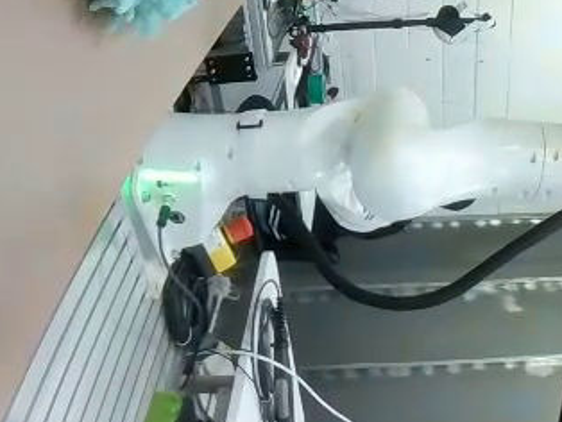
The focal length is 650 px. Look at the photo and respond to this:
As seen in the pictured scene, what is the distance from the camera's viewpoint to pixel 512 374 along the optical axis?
119.91 inches

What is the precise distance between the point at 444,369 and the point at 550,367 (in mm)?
547

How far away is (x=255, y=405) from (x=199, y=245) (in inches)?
11.00

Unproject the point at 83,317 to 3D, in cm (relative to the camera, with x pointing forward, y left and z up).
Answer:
(69.7, 22.2, -11.6)

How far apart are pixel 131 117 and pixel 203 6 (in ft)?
0.80

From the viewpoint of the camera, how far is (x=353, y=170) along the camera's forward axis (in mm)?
787

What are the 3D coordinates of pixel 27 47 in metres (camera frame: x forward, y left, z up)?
(0.348, 0.147, 0.093)

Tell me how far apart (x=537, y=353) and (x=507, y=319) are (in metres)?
0.28

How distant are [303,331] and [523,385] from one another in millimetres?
1224

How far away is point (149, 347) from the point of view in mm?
880

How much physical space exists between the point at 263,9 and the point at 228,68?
0.14m

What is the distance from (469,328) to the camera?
130.70 inches

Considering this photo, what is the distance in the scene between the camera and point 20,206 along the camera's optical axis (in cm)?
34.0

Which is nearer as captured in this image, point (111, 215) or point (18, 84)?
point (18, 84)

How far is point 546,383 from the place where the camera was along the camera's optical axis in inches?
116.65

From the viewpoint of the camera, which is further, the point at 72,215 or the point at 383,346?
the point at 383,346

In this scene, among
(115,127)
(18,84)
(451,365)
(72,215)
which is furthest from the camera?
(451,365)

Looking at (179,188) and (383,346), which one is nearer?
(179,188)

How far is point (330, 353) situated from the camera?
3380mm

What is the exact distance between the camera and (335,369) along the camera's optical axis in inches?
129.52

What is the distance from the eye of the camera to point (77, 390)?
0.66 m

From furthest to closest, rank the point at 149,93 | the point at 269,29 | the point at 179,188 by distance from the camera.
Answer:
the point at 269,29, the point at 179,188, the point at 149,93

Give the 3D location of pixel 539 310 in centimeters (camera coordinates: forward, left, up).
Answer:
(331.9, -140.3, -54.4)
